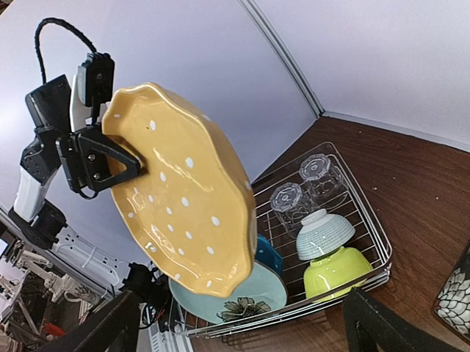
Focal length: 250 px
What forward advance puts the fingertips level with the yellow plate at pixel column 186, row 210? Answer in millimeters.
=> Approx. 108 mm.
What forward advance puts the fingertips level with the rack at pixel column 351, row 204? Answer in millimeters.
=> Approx. 345 mm.
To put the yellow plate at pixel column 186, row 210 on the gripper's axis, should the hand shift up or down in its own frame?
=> In the end effector's frame, the vertical direction toward the yellow plate at pixel column 186, row 210 is down.
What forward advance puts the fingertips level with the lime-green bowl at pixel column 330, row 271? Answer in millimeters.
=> Approx. 165 mm.
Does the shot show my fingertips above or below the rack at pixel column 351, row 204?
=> The fingertips appear below the rack at pixel column 351, row 204 in the shot.
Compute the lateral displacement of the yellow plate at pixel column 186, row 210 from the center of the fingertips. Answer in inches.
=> That's 1.7 in to the left.
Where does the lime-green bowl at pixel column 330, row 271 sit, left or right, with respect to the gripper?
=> It's right for the lime-green bowl at pixel column 330, row 271.
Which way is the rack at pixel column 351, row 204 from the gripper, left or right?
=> Hmm, right.
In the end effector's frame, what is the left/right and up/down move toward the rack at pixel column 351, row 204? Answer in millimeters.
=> The sideways and vertical offset from the gripper's axis to the rack at pixel column 351, row 204 is 227 mm to the right and 159 mm down.
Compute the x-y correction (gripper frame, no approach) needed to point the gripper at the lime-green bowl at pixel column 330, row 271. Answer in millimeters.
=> It's 123 mm to the right and 157 mm down.
